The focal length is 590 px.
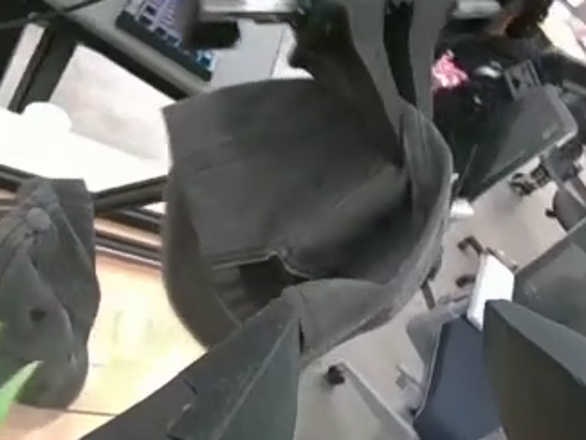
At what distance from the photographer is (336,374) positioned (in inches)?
79.97

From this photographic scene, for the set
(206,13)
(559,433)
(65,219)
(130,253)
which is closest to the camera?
(559,433)

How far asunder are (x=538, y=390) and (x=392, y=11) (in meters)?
0.236

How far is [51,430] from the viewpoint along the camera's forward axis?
522 mm

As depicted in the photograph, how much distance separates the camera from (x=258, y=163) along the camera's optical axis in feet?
0.959

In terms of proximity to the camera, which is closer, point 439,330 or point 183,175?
point 183,175

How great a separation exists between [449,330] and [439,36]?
4.513 feet

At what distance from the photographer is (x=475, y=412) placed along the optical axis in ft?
4.605

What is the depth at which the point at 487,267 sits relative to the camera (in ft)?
4.371

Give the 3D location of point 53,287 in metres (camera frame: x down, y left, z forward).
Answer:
(0.046, 0.162, 0.407)

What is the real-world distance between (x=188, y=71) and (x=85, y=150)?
0.712 ft

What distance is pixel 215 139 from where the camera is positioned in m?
0.292

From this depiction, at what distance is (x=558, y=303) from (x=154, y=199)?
4.467 feet

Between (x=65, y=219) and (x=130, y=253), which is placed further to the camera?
(x=130, y=253)

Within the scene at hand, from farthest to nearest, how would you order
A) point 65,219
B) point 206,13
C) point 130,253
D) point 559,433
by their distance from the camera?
1. point 130,253
2. point 65,219
3. point 206,13
4. point 559,433

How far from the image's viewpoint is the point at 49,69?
57.30 inches

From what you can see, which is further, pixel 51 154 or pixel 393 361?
pixel 393 361

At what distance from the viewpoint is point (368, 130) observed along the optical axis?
289 mm

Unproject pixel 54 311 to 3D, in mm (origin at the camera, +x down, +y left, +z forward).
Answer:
(61, 159, 403)

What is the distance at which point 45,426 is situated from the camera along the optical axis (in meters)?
0.522

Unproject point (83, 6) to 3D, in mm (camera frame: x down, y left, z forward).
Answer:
(-290, 282, 805)

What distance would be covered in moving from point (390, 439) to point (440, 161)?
6.212 feet

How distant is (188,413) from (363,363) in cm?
210.2
